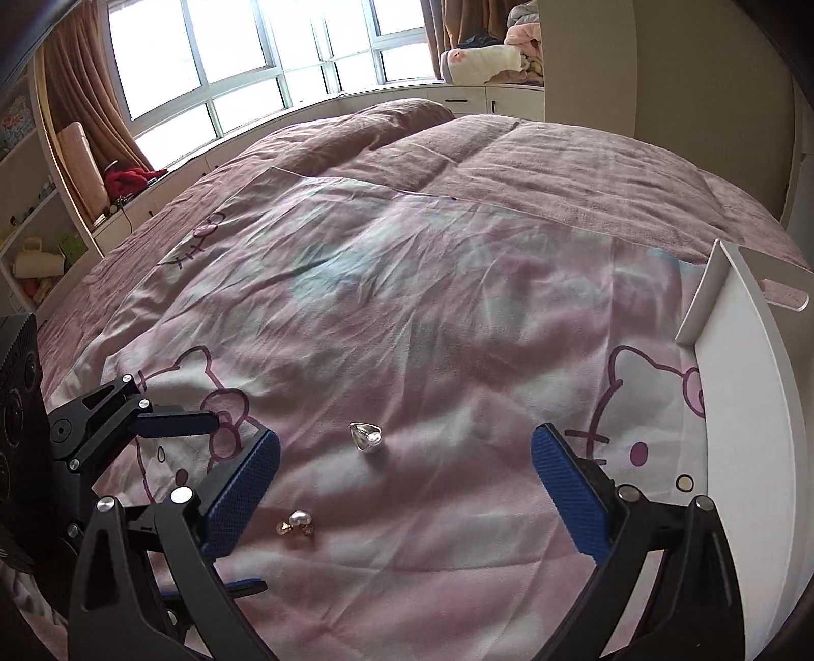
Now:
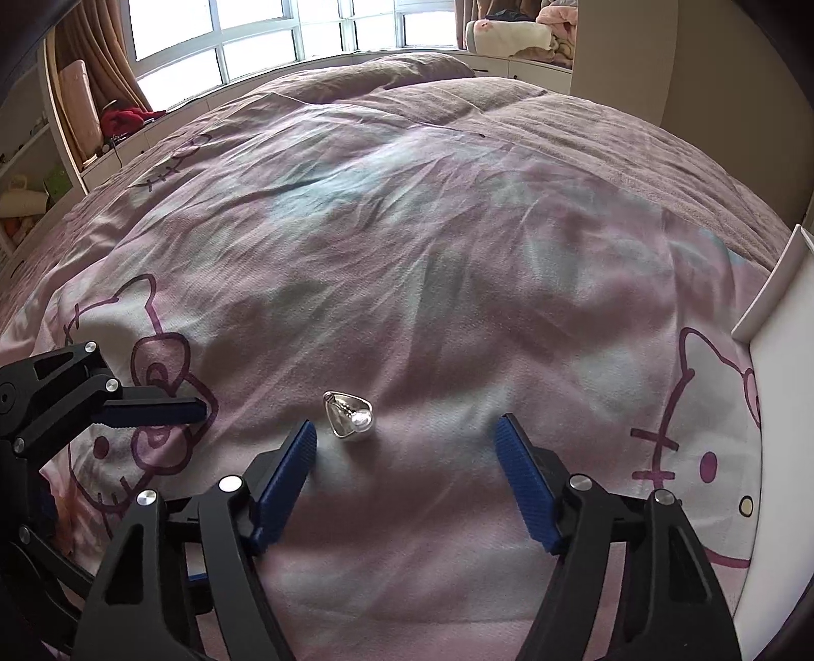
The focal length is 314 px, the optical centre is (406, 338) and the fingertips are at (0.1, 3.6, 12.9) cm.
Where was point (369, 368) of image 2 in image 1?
[378, 405]
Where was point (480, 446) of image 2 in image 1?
[454, 449]
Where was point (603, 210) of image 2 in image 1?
[554, 253]
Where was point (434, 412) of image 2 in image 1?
[422, 429]
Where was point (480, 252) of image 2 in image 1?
[448, 315]
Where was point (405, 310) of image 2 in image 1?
[399, 364]
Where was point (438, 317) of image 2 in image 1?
[421, 366]
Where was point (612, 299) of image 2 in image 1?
[550, 335]
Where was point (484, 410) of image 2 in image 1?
[456, 425]
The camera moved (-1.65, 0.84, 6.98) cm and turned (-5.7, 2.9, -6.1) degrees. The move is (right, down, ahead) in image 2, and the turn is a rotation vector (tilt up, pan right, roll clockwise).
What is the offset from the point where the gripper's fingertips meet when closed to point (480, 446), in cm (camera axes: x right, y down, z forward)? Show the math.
In image 1: (454, 449)
Lens distortion: small
Corrected for the turn = (454, 449) rotated by (5.7, -2.9, 6.1) degrees = (427, 418)
Shift in x = 427 - 480 = -53 px
Pixels from centre = 427 - 406 = 21 px
Depth = (focal length * move right - pixels from centre * move ahead) / shift = (314 * (-1.65) - 21 * 6.98) / (-53) = (-518.1 - 146.58) / (-53) = -664.68 / (-53) = 12.5 cm
Right of the camera: about 3.1 cm
Down from the camera: about 4.6 cm
Offset = (right, down, depth) - fingertips = (3.1, 4.6, 12.5) - (0.1, 3.6, 12.9) = (3.0, 1.0, -0.4) cm
Between the fingers? maybe
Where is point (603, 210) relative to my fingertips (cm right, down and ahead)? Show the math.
In image 1: (554, 253)
Lens distortion: too large to triangulate
Depth by eye: about 18.5 cm
Right of the camera: about 14.6 cm
Down from the camera: about -9.5 cm
Offset = (right, down, depth) - fingertips = (14.6, -9.5, 18.5) - (0.1, 3.6, 12.9) = (14.5, -13.1, 5.6) cm
Between the fingers? no
